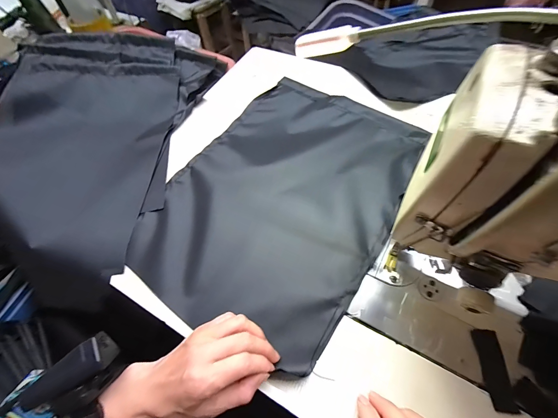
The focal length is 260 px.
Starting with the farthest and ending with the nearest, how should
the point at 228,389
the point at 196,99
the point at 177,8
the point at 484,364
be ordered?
the point at 177,8 > the point at 196,99 > the point at 484,364 > the point at 228,389

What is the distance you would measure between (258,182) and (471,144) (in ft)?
0.938

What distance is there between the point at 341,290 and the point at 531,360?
0.644 ft

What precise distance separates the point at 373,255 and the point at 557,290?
193mm

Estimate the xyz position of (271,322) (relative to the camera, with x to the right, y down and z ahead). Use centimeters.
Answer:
(-0.9, 12.8, 29.0)

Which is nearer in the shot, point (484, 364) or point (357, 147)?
point (484, 364)

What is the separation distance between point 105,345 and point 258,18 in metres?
1.431

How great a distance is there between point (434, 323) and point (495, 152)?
0.237m

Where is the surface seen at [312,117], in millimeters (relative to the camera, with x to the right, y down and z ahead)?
(57, -157, 441)

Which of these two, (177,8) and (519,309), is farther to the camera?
(177,8)

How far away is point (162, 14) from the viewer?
4.785 ft

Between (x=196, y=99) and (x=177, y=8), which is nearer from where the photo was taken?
(x=196, y=99)

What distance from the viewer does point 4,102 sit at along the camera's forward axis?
502mm

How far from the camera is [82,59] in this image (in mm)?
527

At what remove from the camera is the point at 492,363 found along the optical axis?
26.3cm

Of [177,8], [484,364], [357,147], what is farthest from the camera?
[177,8]

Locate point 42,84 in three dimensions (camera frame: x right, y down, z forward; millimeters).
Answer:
(-466, -246, 507)

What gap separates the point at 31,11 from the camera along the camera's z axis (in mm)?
617

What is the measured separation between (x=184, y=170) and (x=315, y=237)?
9.38 inches

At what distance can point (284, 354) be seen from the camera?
0.276 m

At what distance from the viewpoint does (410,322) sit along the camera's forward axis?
28.7 cm

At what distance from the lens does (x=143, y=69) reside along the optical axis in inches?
20.46

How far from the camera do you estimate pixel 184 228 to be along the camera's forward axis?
1.176 feet
